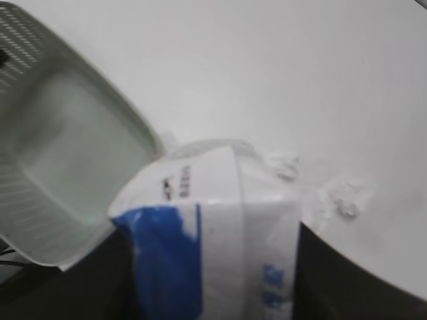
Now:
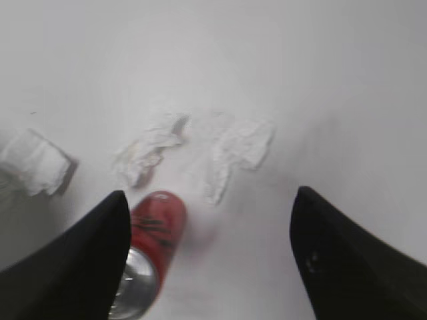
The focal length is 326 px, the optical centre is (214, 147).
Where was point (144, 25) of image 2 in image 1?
[269, 73]
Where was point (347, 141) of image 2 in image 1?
[415, 202]
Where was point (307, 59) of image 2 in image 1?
[391, 129]
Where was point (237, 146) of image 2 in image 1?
[329, 179]
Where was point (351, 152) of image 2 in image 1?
[418, 213]
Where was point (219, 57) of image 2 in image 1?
[321, 110]
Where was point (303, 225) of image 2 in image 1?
on the gripper
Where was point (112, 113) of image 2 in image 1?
[226, 130]
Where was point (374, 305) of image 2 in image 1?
on the gripper
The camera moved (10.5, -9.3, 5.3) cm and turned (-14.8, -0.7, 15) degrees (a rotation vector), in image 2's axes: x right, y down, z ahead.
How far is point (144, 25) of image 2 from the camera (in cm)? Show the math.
Same point in image 1: (269, 73)
Lens distortion: small
With the camera's turn undone = (269, 73) rotated by (14.8, 0.7, -15) degrees = (244, -37)
Parallax in x = 244 - 144 = 100 px
Pixels from centre = 244 - 214 = 30 px
Depth = (focal length * move right - pixels from centre * move ahead) / parallax = (326 * 10.5 - 30 * 5.3) / 100 = (3423 - 159) / 100 = 3264 / 100 = 32.6 cm
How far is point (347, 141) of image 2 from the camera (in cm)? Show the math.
Same point in image 1: (415, 202)
Lens distortion: small
With the camera's turn undone = (415, 202) rotated by (14.8, 0.7, -15) degrees = (419, 63)
Parallax in y = 63 - 141 = -78 px
Pixels from centre = 63 - 147 = -84 px
Depth = (focal length * move down - pixels from centre * move ahead) / parallax = (326 * (-9.3) - (-84) * 5.3) / (-78) = (-3031.8 - (-445.2)) / (-78) = -2586.6 / (-78) = 33.2 cm
